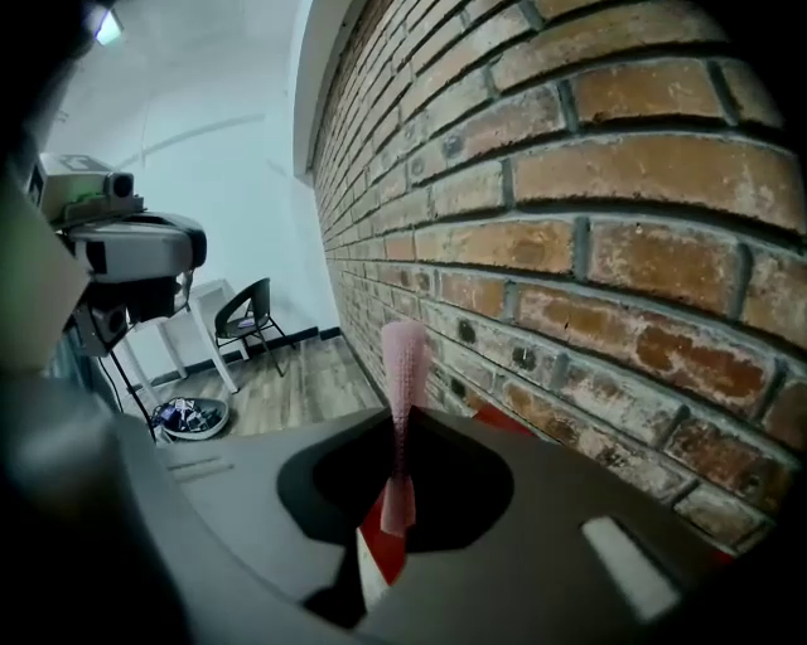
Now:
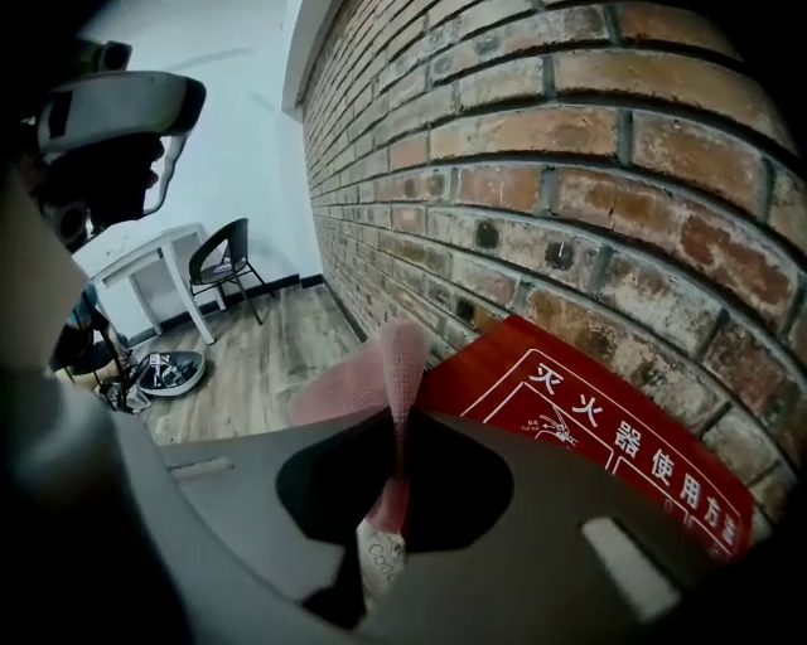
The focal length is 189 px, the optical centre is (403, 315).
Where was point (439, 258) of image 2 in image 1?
[432, 342]
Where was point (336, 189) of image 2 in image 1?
[346, 259]
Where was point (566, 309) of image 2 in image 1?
[534, 401]
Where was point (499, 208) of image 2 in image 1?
[474, 311]
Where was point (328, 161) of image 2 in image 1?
[338, 232]
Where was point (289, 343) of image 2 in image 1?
[309, 396]
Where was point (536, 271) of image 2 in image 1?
[507, 368]
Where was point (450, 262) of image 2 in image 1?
[442, 347]
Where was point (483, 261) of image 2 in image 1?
[466, 352]
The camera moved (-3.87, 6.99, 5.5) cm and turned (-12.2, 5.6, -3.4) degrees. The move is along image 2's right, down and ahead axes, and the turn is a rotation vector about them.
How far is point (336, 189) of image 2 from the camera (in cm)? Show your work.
In image 1: (346, 259)
Lens distortion: too large to triangulate
Estimated depth ≈ 64.1 cm
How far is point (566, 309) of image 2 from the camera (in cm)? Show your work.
In image 1: (534, 401)
Lens distortion: too large to triangulate
Estimated depth ≈ 15.5 cm
